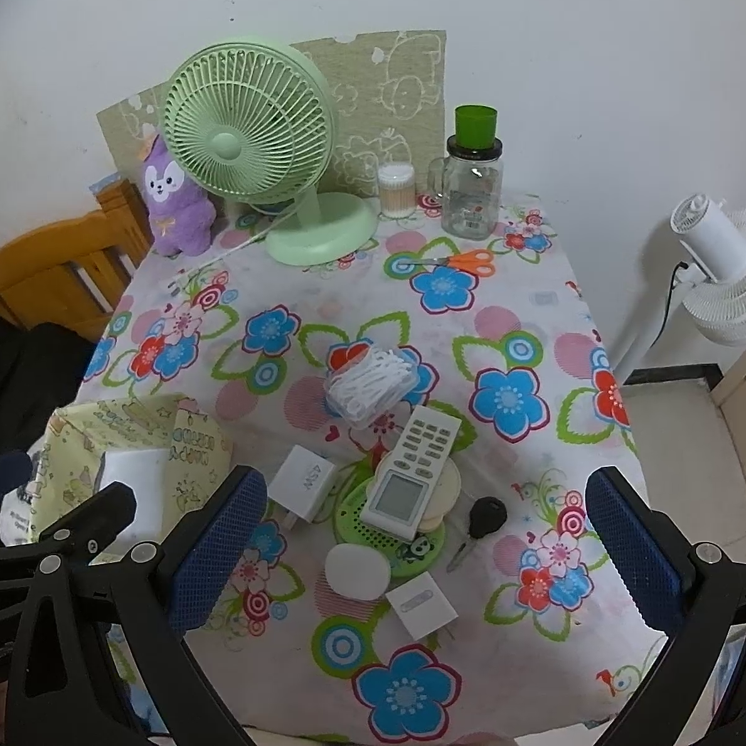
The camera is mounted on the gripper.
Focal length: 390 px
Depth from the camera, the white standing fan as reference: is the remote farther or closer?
Closer.

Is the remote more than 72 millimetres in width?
Nope.

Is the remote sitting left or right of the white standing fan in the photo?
Left.

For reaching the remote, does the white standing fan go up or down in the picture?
Down.

